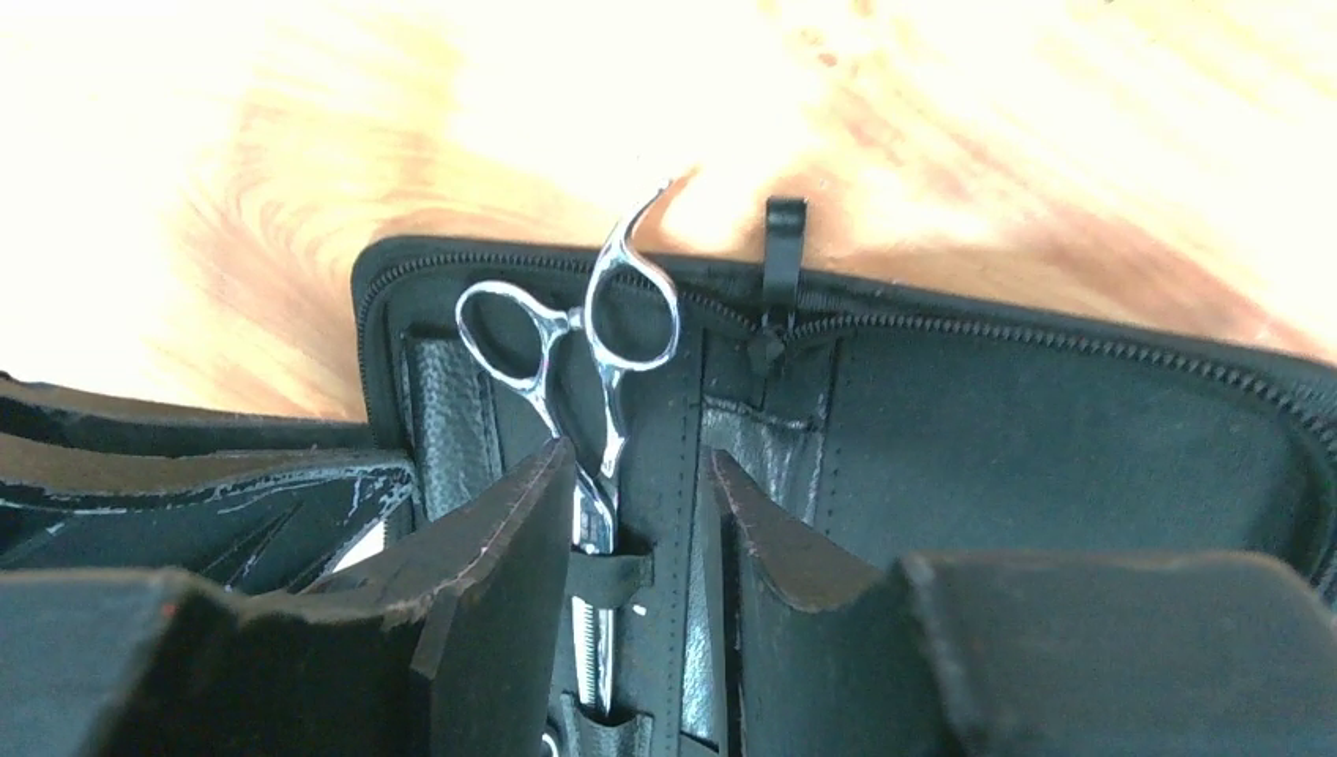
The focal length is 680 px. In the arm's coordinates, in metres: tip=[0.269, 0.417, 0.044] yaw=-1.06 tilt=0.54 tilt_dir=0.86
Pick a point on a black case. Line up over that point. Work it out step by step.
Black case: at (945, 421)
Where the gripper would land: (657, 413)
Offset right in the picture ≈ 0.068 m
Offset up in the picture ≈ 0.004 m
Picture right, in the arm's axes = (cos(yaw), sin(yaw)) = (cos(-1.06), sin(-1.06)) = (0.489, -0.872)
Picture up, in the arm's axes = (-sin(yaw), cos(yaw)) = (0.872, 0.489)
Move = offset right · picture right + offset up · picture up = 0.068 · (0.489, -0.872) + 0.004 · (0.872, 0.489) = (0.037, -0.057) m
New position = tip + move = (0.269, 0.417) + (0.037, -0.057) = (0.306, 0.360) m
Distance to move = √(0.037² + (-0.057)²) = 0.068 m
Lined up before moving (within 0.02 m)? 0.068 ≥ 0.02, so no
